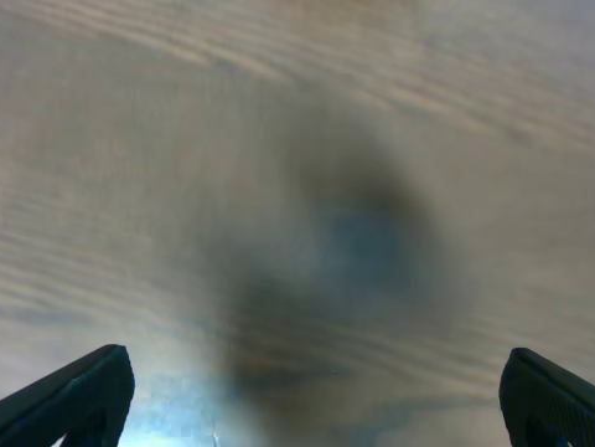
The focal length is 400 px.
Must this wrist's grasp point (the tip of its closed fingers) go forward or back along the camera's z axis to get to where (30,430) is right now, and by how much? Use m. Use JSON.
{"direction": "back", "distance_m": 0.030}

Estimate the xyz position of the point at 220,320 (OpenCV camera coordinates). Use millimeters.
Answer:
(-42, 53, 220)

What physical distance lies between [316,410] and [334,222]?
0.347ft

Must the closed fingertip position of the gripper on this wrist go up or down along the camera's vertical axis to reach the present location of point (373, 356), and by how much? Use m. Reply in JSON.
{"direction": "down", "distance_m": 0.040}

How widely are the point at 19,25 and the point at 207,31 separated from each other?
0.395 ft

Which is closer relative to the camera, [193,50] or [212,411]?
[212,411]

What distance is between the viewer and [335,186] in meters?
0.256

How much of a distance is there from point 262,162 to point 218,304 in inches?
3.61

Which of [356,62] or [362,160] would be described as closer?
[362,160]

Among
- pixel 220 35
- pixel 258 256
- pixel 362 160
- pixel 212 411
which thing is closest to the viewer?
pixel 212 411

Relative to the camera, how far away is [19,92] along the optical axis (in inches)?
9.92

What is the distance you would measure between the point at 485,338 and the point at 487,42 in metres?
0.233

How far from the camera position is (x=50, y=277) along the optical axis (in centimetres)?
21.7

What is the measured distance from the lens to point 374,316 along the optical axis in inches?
9.09

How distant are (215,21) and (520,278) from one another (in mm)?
272

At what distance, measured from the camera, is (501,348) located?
0.765 ft

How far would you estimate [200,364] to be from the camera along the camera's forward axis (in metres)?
0.211

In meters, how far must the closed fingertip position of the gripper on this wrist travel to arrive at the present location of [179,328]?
0.139

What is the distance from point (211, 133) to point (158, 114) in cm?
3.6

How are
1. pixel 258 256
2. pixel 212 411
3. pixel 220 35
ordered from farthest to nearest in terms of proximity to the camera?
pixel 220 35
pixel 258 256
pixel 212 411

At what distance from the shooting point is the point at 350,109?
27.7 cm

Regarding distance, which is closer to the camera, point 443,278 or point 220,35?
point 443,278

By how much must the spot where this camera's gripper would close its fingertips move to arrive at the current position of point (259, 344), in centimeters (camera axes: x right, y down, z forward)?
(-2.3, 3.1, 12.3)

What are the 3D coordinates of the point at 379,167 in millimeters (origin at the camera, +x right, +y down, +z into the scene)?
(55, -37, 265)

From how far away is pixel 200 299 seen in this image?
0.222 m

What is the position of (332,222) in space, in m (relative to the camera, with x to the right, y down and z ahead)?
(0.022, 0.000, 0.247)

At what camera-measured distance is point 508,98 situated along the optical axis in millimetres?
299
